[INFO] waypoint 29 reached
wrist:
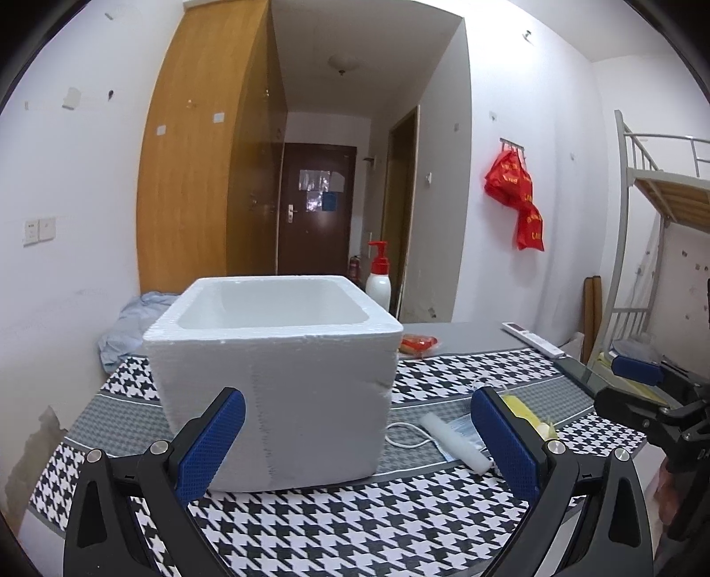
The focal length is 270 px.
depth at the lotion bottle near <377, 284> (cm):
42.3
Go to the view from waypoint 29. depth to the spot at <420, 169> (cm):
190.2
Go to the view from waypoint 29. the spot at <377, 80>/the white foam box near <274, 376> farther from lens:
spot at <377, 80>
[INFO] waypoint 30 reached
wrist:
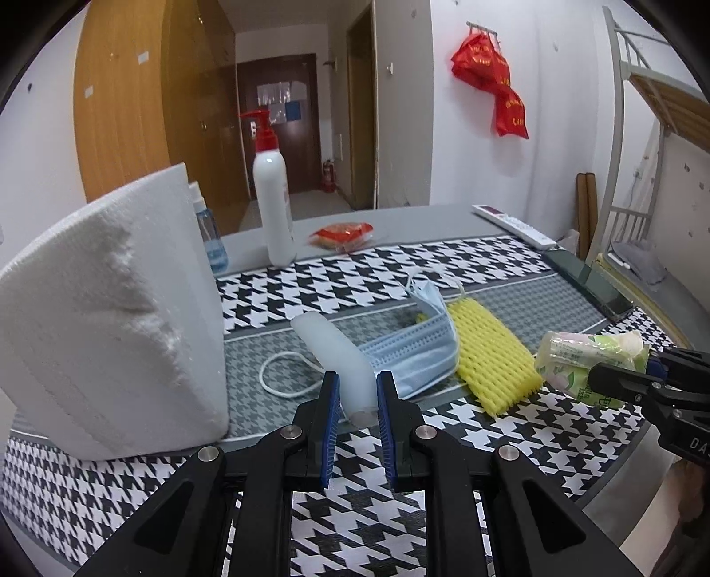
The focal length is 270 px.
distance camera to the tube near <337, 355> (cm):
13.7
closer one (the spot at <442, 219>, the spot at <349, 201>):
spot at <442, 219>
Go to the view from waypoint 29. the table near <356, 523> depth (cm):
18.2
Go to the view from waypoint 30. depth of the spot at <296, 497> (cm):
13.0
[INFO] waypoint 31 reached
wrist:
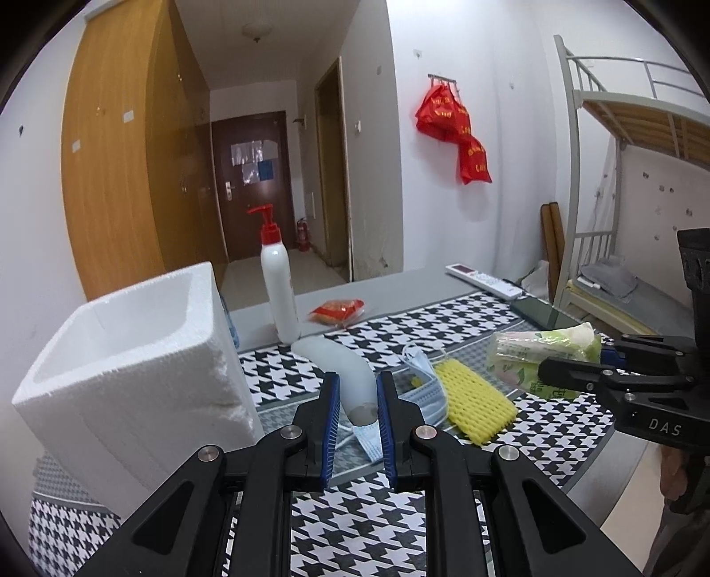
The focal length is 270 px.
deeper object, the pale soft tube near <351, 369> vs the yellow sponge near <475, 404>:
yellow sponge
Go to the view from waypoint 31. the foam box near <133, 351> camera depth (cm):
10.8
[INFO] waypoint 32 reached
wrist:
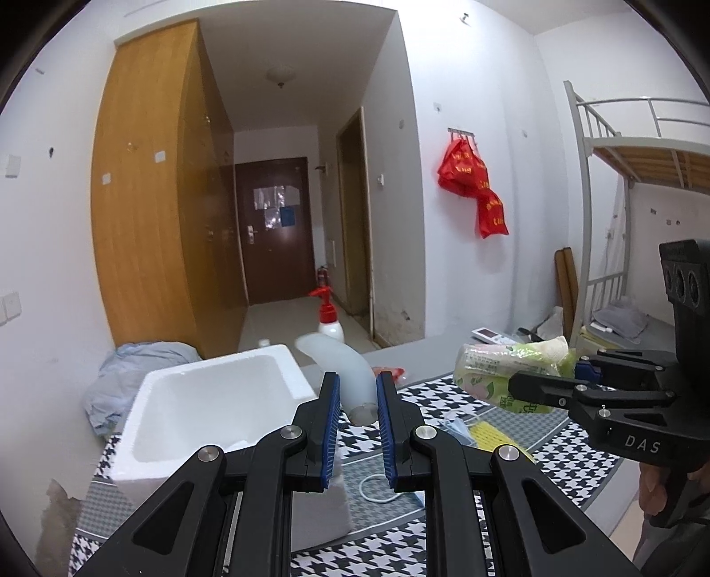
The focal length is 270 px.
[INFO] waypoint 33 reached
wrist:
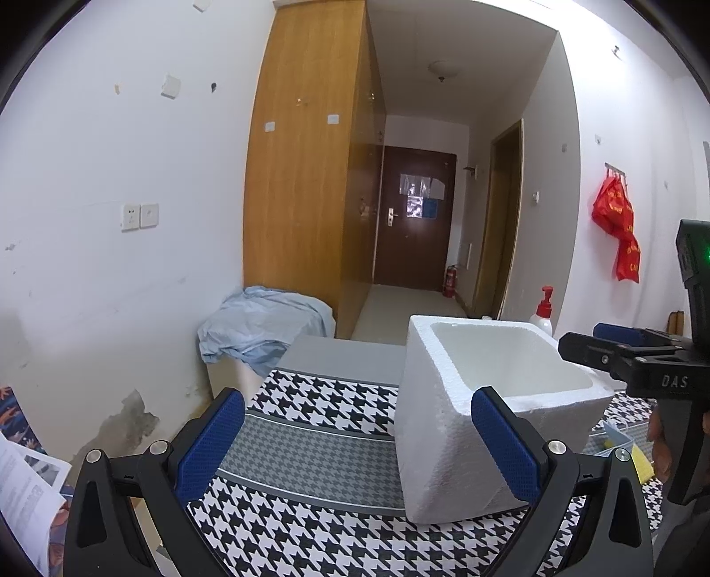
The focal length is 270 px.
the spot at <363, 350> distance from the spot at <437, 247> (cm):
351.2
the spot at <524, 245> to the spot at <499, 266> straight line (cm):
83.5
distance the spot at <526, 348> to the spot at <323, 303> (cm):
122.1
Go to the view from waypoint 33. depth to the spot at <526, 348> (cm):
29.5
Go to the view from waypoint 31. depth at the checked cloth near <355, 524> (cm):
16.5
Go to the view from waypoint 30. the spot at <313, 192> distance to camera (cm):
348.8
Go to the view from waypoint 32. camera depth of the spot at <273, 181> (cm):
338.1
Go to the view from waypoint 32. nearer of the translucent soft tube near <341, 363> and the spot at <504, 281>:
translucent soft tube near <341, 363>
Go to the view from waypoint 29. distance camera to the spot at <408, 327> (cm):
62.0
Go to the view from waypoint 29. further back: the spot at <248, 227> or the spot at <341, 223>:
spot at <341, 223>
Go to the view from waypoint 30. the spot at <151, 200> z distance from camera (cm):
10.6
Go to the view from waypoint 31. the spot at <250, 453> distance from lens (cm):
7.3
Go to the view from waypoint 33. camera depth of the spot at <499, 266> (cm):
253.1
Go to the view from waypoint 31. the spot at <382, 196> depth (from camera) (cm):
153.5
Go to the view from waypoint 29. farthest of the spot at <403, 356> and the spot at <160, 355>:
spot at <403, 356>
